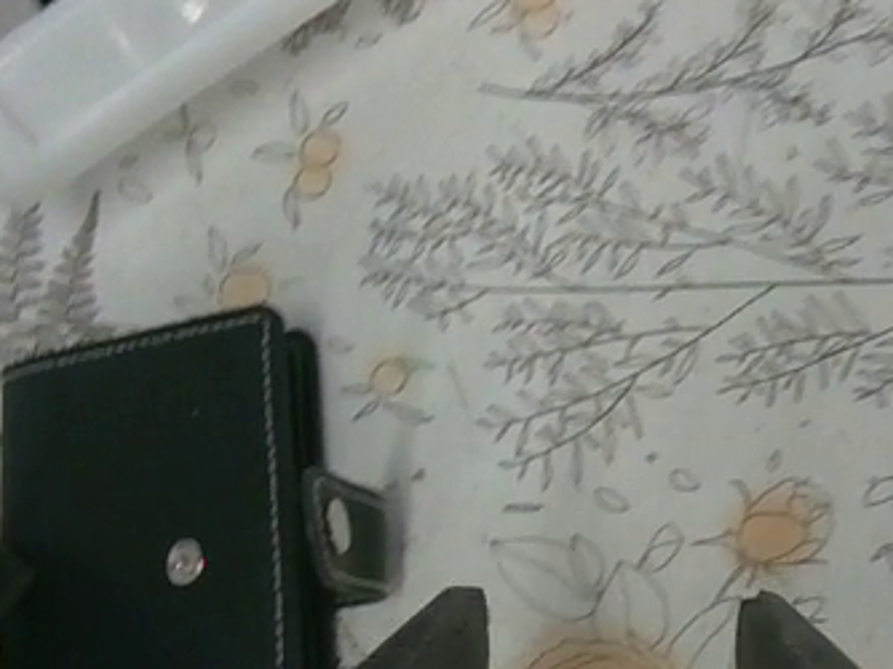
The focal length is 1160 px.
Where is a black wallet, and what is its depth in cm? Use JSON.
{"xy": [199, 544], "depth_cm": 23.3}
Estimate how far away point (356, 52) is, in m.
0.267
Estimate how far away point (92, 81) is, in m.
0.237
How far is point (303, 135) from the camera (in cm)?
26.6
